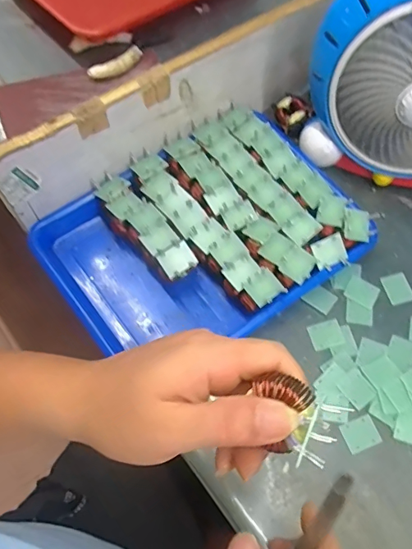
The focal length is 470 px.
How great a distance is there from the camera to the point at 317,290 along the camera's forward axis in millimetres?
521

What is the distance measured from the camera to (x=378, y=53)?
47.6 cm

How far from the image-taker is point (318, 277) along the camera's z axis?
49.8 cm

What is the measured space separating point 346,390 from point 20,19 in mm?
707

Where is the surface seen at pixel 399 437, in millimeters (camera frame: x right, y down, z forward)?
(195, 166, 445)

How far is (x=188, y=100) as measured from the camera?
0.56m

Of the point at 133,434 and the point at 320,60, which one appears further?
the point at 320,60

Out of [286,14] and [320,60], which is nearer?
[320,60]

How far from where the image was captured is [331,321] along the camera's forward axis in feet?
1.67

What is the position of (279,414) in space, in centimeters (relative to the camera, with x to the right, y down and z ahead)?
(3.7, 7.1, 22.5)

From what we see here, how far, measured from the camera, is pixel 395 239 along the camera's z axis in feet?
1.87

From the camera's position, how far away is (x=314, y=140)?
0.59 m

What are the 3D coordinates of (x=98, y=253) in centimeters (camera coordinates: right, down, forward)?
(-12.2, -2.0, 54.8)

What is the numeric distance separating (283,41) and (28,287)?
111.8 cm

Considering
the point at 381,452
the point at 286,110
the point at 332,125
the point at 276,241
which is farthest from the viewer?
the point at 286,110

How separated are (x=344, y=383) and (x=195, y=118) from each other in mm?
357

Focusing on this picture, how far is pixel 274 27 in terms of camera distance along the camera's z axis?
1.854 ft

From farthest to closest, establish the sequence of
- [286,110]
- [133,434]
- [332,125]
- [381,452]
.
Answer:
1. [286,110]
2. [332,125]
3. [381,452]
4. [133,434]

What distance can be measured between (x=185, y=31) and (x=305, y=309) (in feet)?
1.61

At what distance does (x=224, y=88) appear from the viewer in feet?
1.93

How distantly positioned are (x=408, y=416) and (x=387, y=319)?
112 millimetres

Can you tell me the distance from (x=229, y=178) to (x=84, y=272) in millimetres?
199

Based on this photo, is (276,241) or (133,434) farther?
(276,241)
